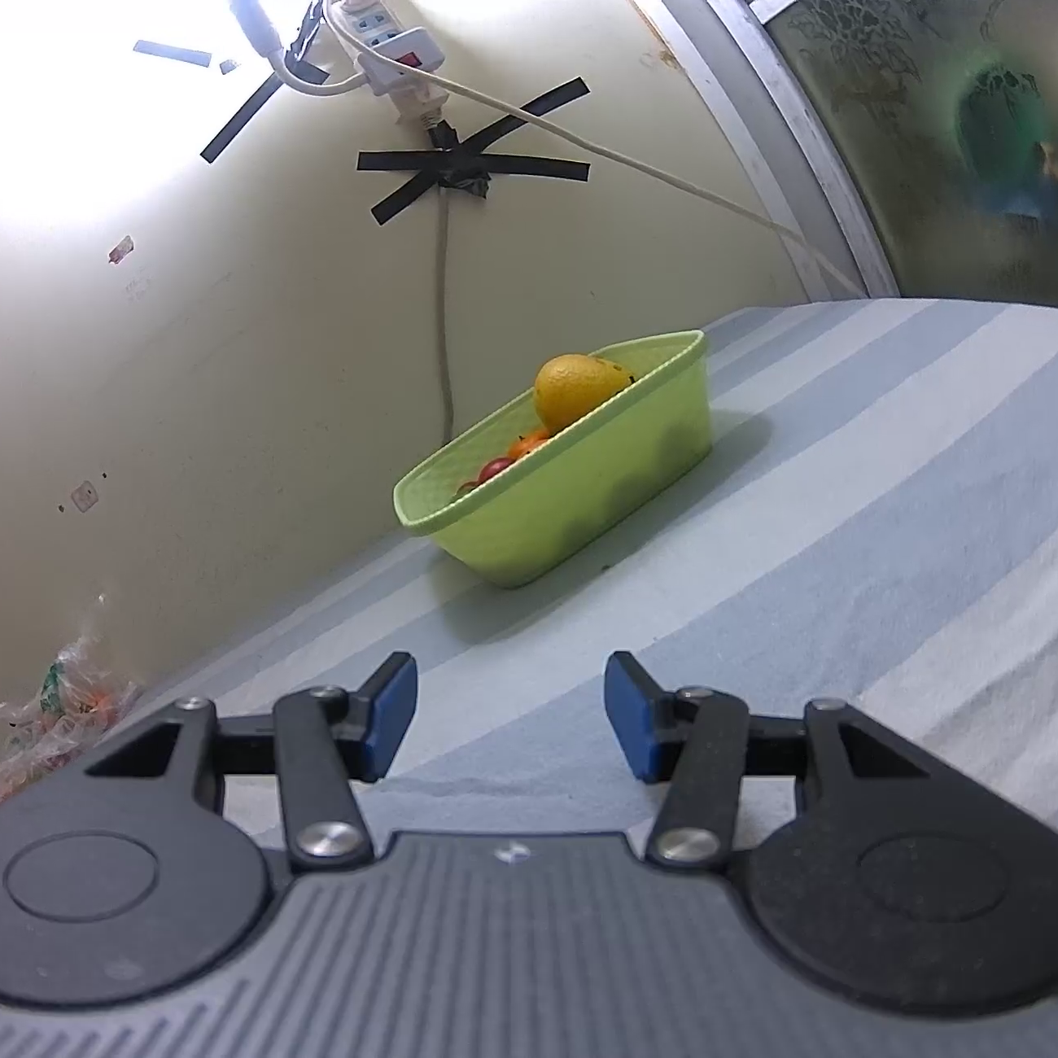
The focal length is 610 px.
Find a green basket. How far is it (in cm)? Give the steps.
Location: (538, 512)
Endpoints: (439, 545), (704, 368)
Size in the image = √((704 - 439)² + (545 - 368)²) = 319 px
Real size ≈ 14.1 cm
Distance from the camera = focal length × real size / size in the image = 610 × 14.1 / 319 = 27.0 cm
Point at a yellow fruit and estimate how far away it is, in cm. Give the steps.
Location: (574, 383)
Endpoints: (535, 409), (608, 360)
Size in the image = √((608 - 535)² + (409 - 360)²) = 88 px
Real size ≈ 5.0 cm
Distance from the camera = focal length × real size / size in the image = 610 × 5.0 / 88 = 34.7 cm
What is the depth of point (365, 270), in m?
0.488
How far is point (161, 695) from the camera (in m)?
0.541
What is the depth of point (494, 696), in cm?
21.6
